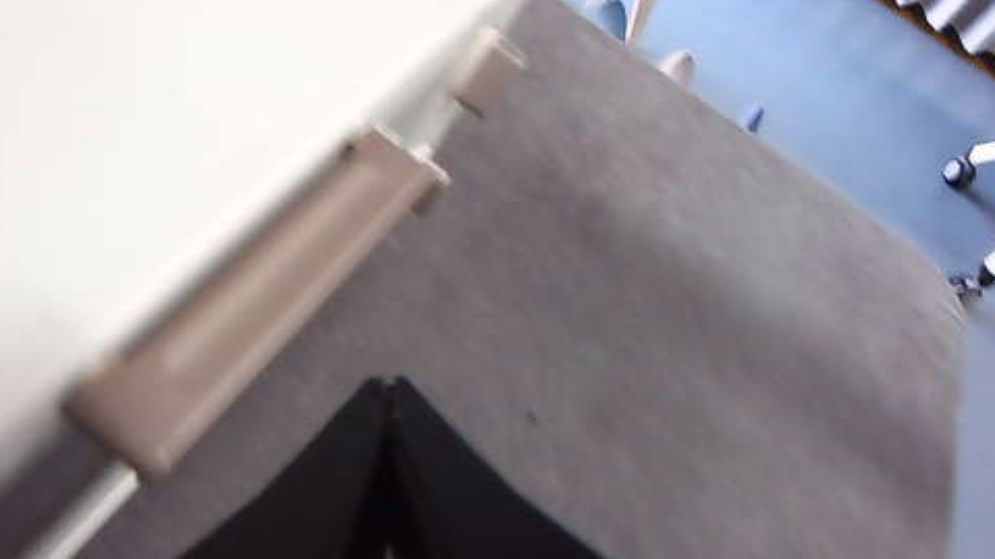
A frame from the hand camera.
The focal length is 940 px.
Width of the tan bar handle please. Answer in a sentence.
The real width of the tan bar handle is roughly 1.0 inches.
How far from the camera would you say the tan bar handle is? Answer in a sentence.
Relative to the camera, the tan bar handle sits at a depth of 9.9 inches.
